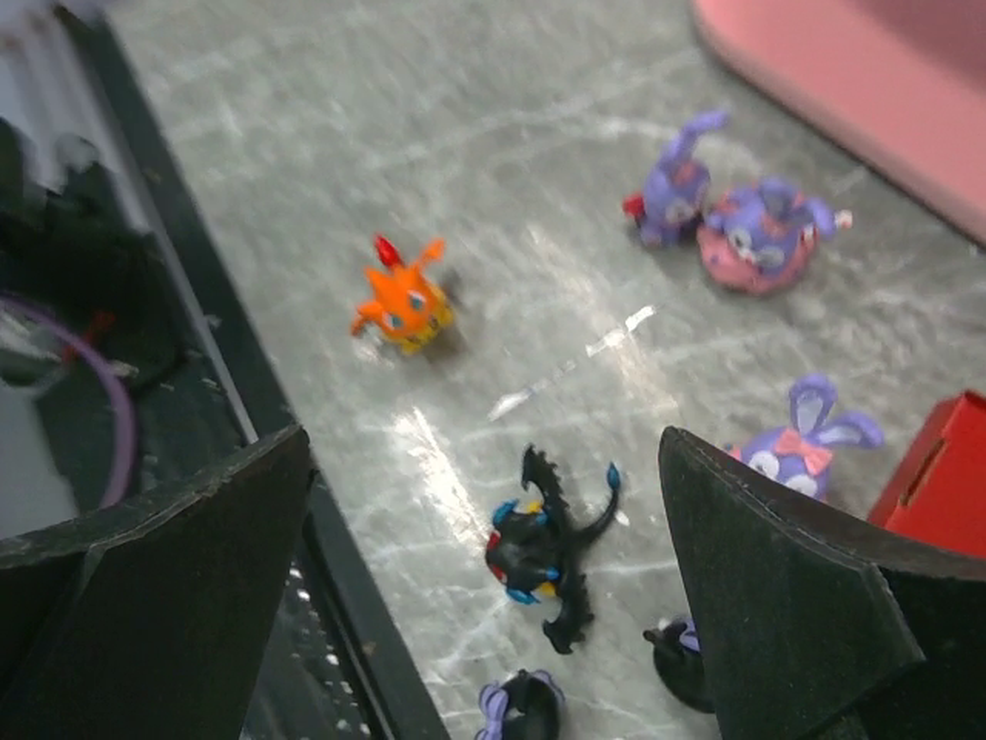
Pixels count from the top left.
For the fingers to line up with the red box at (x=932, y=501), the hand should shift 19.2 centimetres right.
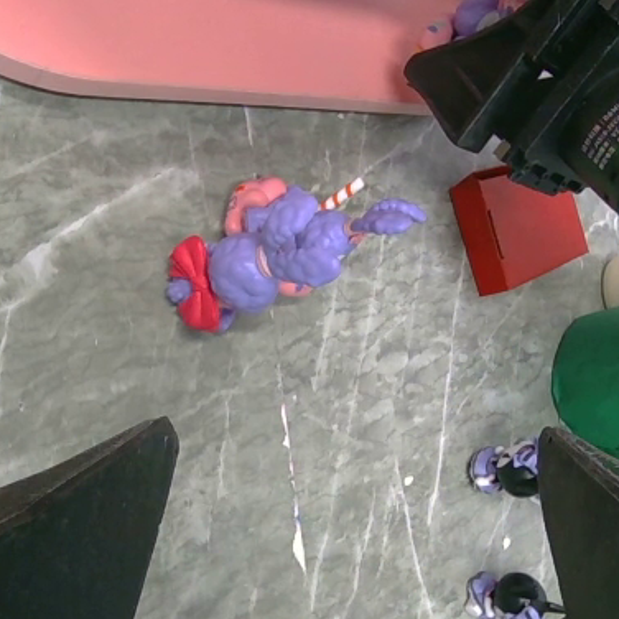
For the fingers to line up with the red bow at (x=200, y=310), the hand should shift 7.7 centimetres left.
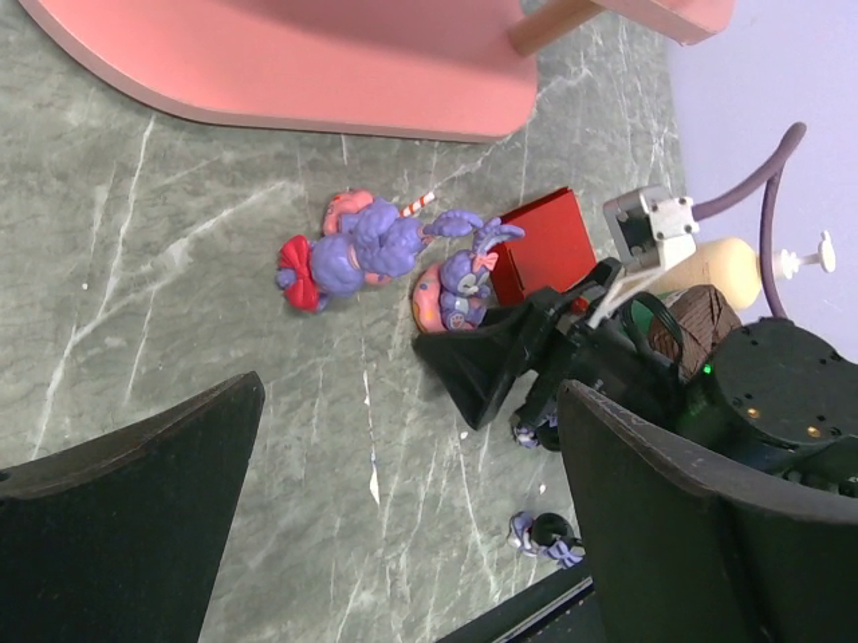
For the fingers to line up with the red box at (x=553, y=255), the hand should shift 11.3 centimetres right.
